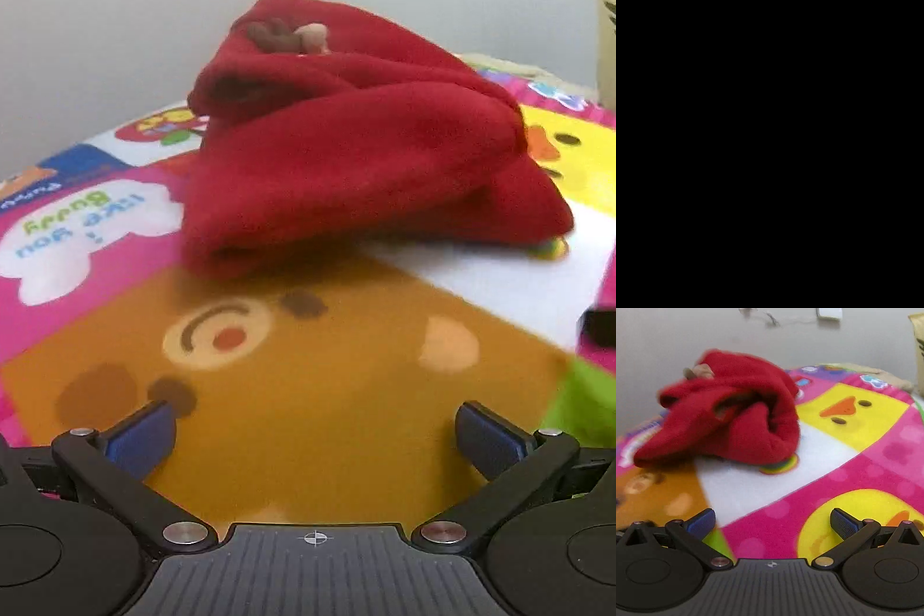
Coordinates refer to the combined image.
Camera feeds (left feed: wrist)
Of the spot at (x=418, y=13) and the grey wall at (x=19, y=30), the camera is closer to the grey wall at (x=19, y=30).
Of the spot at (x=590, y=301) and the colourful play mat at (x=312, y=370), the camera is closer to the colourful play mat at (x=312, y=370).
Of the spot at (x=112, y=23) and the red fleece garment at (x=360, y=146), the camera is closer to the red fleece garment at (x=360, y=146).
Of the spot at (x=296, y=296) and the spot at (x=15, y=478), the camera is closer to the spot at (x=15, y=478).
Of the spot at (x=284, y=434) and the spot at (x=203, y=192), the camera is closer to the spot at (x=284, y=434).
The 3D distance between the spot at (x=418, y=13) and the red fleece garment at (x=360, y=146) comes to 0.961 meters.
